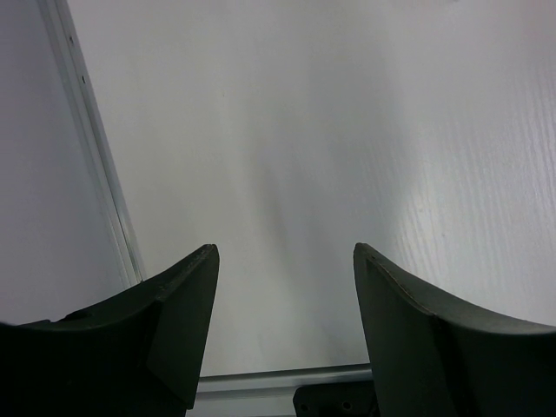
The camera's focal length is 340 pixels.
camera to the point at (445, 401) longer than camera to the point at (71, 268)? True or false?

False.

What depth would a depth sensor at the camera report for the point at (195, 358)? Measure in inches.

4.5

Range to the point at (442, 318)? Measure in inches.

2.7

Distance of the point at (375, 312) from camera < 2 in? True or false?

False.

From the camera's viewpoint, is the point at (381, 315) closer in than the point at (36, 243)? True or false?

True.

